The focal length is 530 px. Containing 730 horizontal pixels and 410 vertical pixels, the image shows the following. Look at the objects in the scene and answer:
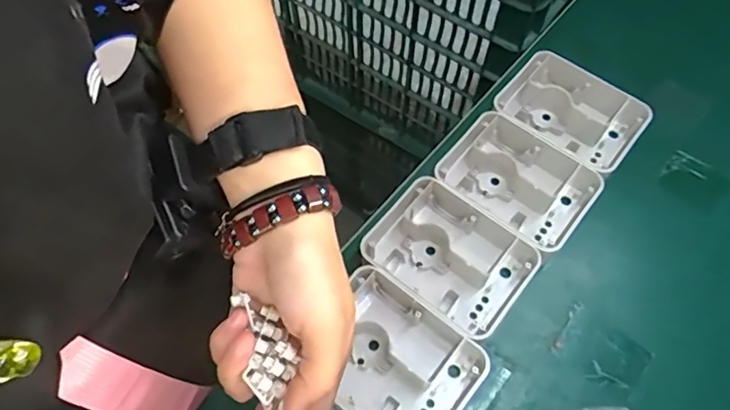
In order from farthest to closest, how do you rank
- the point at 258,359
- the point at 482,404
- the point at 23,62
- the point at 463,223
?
the point at 463,223
the point at 482,404
the point at 258,359
the point at 23,62

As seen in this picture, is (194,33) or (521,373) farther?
(521,373)

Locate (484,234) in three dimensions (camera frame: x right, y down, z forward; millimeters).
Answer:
(107, 26, 469)

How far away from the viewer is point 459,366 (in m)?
0.42

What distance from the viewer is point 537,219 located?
0.48 m

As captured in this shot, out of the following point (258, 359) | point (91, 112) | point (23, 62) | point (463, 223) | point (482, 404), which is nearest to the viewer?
point (23, 62)

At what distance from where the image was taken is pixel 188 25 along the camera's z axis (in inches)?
10.91

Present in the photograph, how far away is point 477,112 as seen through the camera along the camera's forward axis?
50.1 centimetres

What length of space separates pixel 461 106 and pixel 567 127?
284 mm

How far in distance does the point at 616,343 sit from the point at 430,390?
15.9 centimetres

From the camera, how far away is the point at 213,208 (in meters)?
0.28

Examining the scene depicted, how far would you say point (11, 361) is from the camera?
0.21 meters

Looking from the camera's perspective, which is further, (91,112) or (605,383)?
(605,383)

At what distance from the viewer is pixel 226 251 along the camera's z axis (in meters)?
0.27

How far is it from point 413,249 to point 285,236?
0.783 ft

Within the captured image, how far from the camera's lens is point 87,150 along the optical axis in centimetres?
19.4

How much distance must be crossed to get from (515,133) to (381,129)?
1.460ft

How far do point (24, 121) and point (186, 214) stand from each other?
10.5 centimetres

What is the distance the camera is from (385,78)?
82.5cm

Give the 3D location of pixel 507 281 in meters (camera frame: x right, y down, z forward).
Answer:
(0.124, 0.067, 0.456)

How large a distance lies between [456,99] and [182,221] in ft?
1.89

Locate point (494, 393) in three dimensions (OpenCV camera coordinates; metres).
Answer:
(0.103, 0.150, 0.419)
